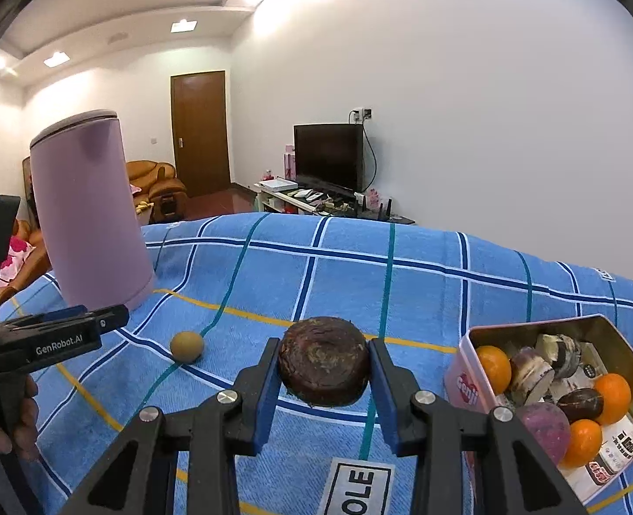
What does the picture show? A gripper holds a dark round fruit over a blue checked cloth, with a box of mixed fruit on the right, a lilac cylinder on the left, and a room with a TV, armchairs and a brown door behind.
Would you say the surface at column 367, row 335 or the spot at column 466, row 379 is farther from the camera? Tell me briefly. The surface at column 367, row 335, it's more distant.
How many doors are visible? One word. One
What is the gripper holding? a dark brown round fruit
What's the range from the camera to the blue checked cloth at column 407, row 281? Tell me briefly. Estimated at 9.7 inches.
